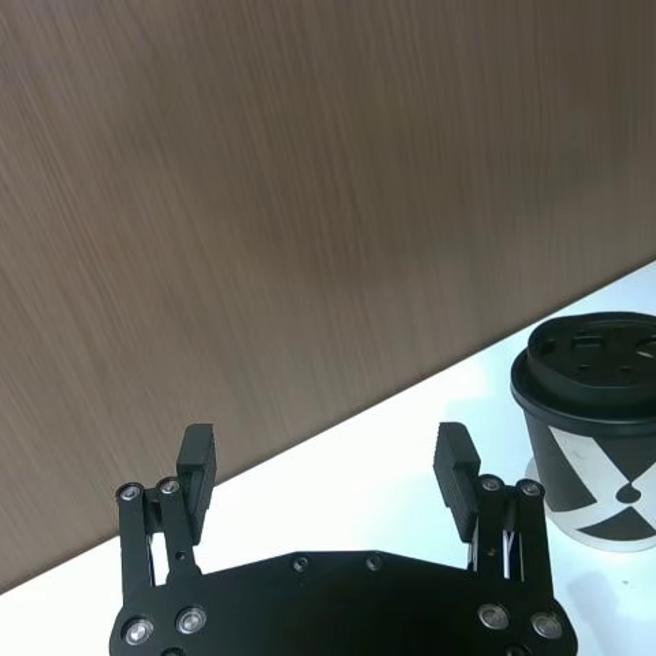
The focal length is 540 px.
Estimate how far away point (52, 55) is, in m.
0.291
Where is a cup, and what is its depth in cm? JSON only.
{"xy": [615, 388], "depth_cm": 23.0}
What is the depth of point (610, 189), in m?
0.506
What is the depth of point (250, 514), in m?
0.383
